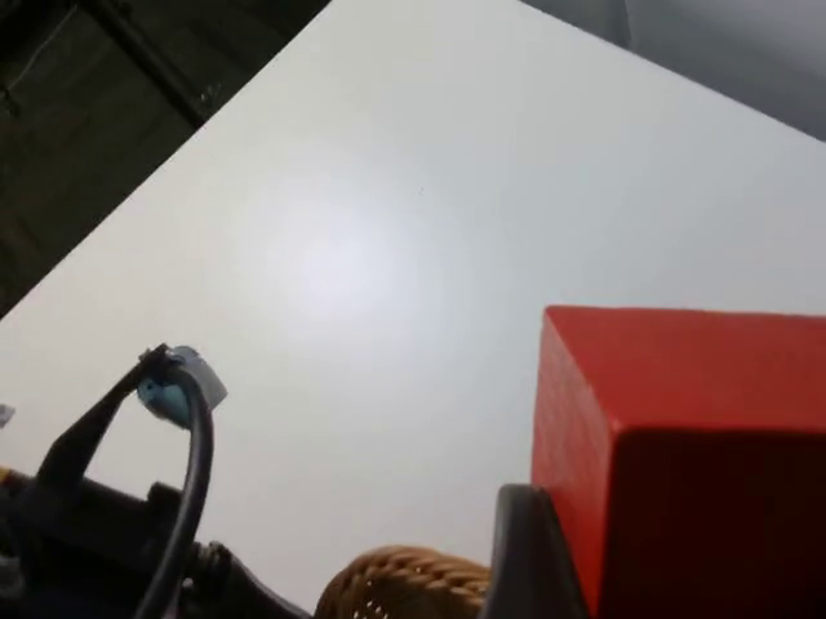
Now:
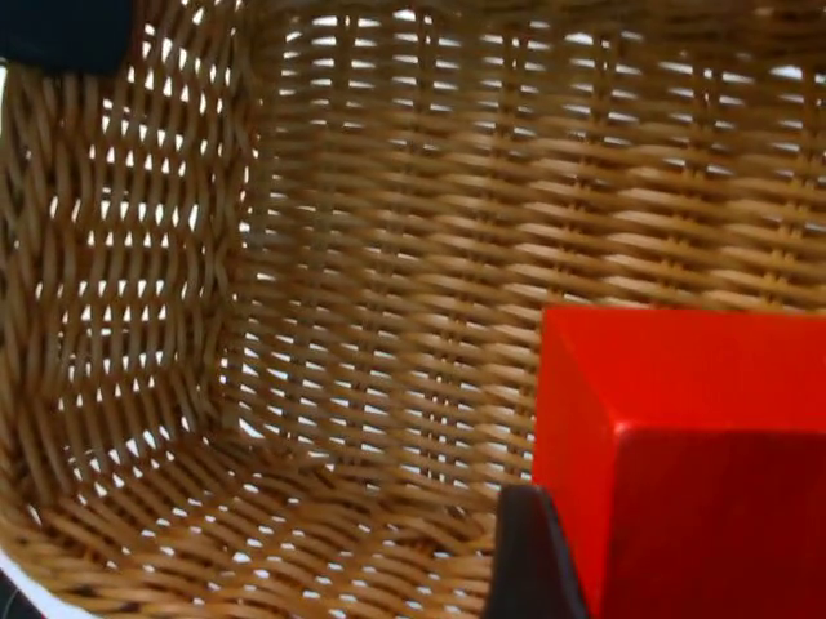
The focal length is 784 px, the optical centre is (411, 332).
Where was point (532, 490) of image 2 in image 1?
on the gripper
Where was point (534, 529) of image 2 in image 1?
on the gripper
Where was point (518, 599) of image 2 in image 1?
on the gripper
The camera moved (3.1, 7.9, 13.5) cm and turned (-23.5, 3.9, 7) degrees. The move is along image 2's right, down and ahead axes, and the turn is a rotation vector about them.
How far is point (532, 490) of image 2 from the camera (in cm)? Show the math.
Match in image 1: it moves with the camera, so can't triangulate
Depth by eye ≈ 11.5 cm
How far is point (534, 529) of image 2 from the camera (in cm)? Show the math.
Match in image 1: it moves with the camera, so can't triangulate
Depth by eye ≈ 10.2 cm
